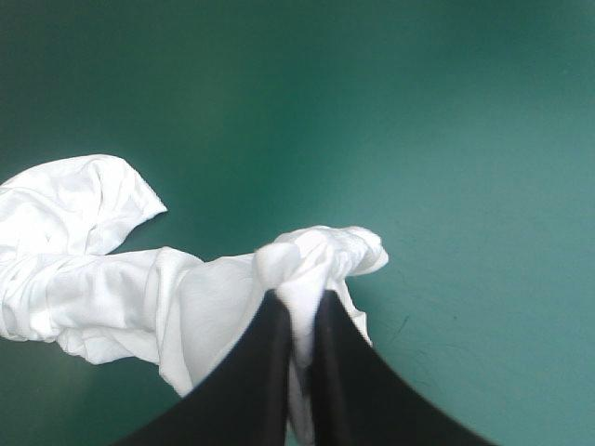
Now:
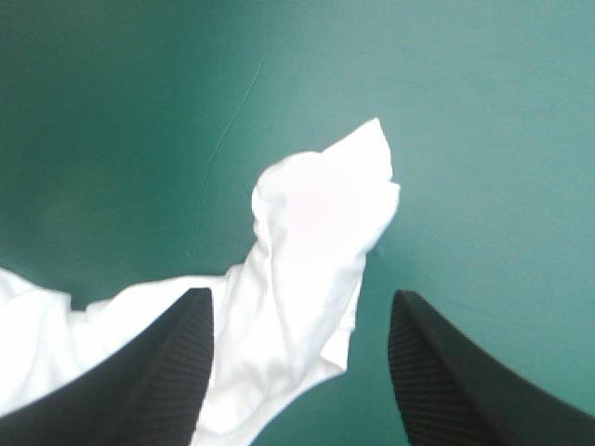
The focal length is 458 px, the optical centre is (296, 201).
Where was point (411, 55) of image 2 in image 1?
[497, 197]
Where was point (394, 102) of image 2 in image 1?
[482, 222]
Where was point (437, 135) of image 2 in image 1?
[507, 247]
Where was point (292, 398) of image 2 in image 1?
hidden
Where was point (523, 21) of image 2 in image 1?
[571, 193]
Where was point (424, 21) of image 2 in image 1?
[507, 180]
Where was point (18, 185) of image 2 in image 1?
[234, 220]
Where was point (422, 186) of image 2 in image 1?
[493, 277]
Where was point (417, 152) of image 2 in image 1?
[493, 255]
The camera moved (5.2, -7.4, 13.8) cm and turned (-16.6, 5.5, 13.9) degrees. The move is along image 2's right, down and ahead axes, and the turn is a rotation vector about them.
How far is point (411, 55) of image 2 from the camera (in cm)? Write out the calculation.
Same point in image 1: (497, 197)
Lens distortion: small
Corrected for the turn = (497, 197) rotated by (16.6, -5.5, -13.9) degrees = (434, 19)
Parallax in y = 19 − 55 = -36 px
Pixels from centre = 19 − 201 = -182 px
Depth = (focal length × move down − pixels from centre × move ahead) ÷ parallax = (458 × (-7.4) − (-182) × 13.8) ÷ (-36) = (-3389.2 − (-2511.6)) ÷ (-36) = -877.6 ÷ (-36) = 24.4 cm
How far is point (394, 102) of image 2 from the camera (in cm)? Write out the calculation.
Same point in image 1: (482, 222)
Lens distortion: small
Corrected for the turn = (482, 222) rotated by (16.6, -5.5, -13.9) degrees = (423, 49)
Parallax in y = 49 − 102 = -53 px
Pixels from centre = 49 − 201 = -152 px
Depth = (focal length × move down − pixels from centre × move ahead) ÷ parallax = (458 × (-7.4) − (-152) × 13.8) ÷ (-53) = (-3389.2 − (-2097.6)) ÷ (-53) = -1291.6 ÷ (-53) = 24.4 cm
